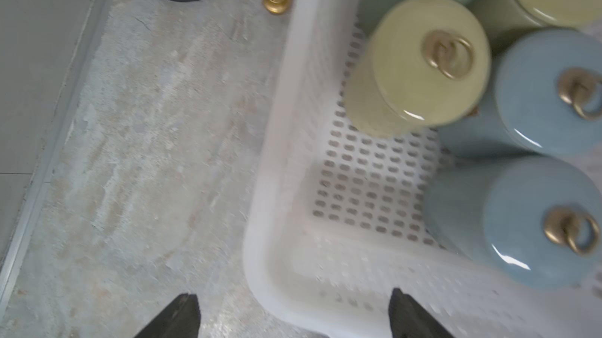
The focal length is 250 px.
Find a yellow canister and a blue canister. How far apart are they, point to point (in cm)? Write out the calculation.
Yellow canister: at (418, 79), depth ≈ 15.8 cm
Blue canister: at (551, 106), depth ≈ 15.8 cm
Gap across the image ≈ 8.5 cm
Depth gap = 15.8 - 15.8 = 0.0 cm
Straight-line distance = sqrt(gap across the image^2 + depth gap^2) = sqrt(8.5^2 + 0.0^2) = 8.5 cm
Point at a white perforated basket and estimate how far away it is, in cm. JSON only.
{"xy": [338, 243], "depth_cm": 24.1}
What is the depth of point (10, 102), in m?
0.24
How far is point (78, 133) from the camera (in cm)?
25.1
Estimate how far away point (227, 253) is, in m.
0.25
